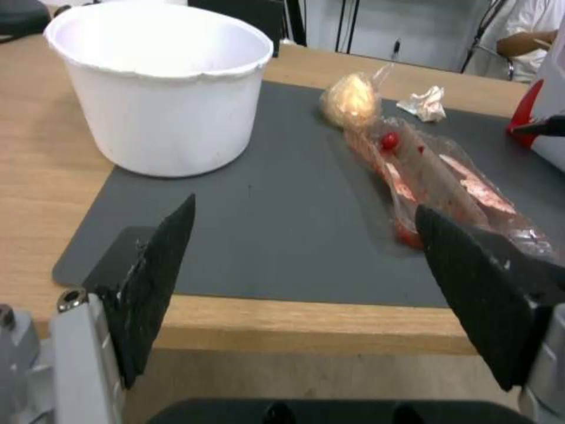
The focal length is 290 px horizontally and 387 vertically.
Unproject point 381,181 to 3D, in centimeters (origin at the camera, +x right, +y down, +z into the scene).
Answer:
(12.5, -3.0, 36.1)

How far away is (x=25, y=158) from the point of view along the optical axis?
294 mm

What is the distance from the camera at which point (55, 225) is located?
0.243 m

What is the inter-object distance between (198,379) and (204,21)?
890mm

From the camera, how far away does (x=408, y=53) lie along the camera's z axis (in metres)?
3.071

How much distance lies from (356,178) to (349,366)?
0.861 meters

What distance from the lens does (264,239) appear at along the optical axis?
0.267m

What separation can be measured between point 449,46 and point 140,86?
3.643 m

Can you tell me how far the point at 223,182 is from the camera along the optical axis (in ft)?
1.030

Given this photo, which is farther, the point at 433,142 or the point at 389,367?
the point at 389,367

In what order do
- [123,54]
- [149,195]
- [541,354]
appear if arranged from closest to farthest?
1. [541,354]
2. [149,195]
3. [123,54]

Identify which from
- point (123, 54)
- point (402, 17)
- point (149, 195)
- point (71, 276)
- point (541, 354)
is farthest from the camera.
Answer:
point (402, 17)

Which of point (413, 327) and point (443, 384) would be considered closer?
point (413, 327)

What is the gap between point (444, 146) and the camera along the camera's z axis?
0.436 metres

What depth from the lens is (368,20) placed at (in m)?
2.889

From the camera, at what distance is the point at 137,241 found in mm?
93

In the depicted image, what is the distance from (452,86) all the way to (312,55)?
0.352 metres

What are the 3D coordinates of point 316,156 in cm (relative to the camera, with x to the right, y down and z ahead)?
(4.6, -5.6, 37.9)

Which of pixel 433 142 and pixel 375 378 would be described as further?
pixel 375 378

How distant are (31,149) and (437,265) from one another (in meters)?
0.388

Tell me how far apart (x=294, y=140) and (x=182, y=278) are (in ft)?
0.748

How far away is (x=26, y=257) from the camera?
8.60 inches

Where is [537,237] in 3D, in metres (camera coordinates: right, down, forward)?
(0.275, 0.020, 0.305)
